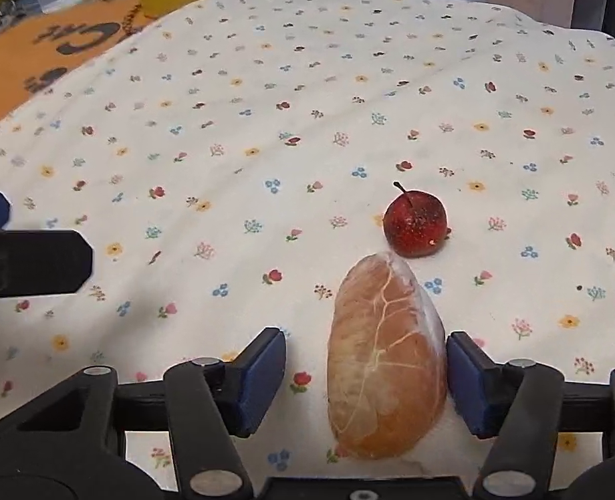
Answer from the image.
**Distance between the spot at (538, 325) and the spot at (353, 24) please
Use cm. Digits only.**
27.6

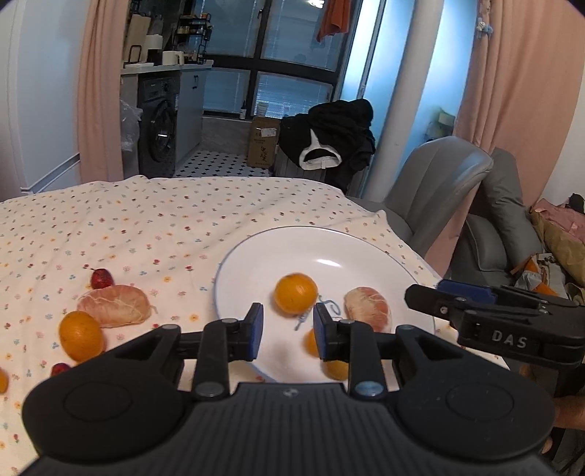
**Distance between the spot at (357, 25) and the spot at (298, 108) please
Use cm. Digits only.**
107.1

